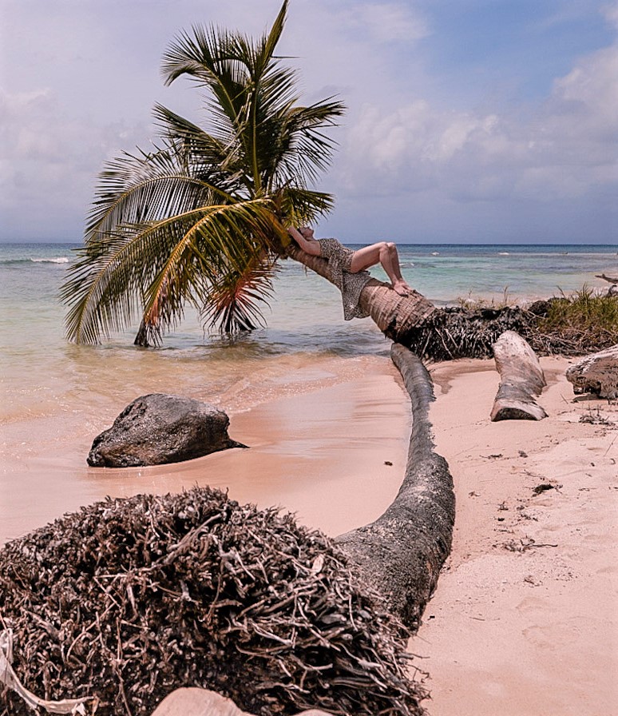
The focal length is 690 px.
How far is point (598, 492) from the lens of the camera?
3732 mm

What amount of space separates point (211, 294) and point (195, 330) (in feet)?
6.04

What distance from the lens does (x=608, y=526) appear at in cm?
334

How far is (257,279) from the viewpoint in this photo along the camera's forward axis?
12680mm

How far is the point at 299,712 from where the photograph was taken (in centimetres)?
178

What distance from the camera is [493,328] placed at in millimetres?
9555

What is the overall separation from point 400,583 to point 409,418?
392 cm

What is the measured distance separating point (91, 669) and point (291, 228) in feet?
32.7

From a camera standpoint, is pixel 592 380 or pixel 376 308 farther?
pixel 376 308

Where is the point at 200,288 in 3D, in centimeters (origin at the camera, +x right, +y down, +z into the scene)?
(-172, -110, 1104)

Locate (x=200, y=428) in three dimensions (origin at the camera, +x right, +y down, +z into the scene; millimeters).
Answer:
(-818, 534, 5250)

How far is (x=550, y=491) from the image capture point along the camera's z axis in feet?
12.7

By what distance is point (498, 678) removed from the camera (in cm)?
232

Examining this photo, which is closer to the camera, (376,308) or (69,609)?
(69,609)

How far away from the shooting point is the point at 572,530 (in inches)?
132

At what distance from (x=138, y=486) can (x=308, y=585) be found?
3057 millimetres

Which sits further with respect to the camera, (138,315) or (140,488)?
(138,315)

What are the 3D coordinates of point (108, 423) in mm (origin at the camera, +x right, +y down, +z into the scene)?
(-1946, 641, 6754)

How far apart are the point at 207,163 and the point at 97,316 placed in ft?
11.0

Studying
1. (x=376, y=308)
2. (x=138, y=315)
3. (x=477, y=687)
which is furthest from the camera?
(x=138, y=315)

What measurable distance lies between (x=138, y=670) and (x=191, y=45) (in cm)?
1178

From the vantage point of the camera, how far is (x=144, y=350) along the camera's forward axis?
37.2ft

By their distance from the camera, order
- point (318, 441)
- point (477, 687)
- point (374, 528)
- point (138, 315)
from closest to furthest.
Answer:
point (477, 687) < point (374, 528) < point (318, 441) < point (138, 315)
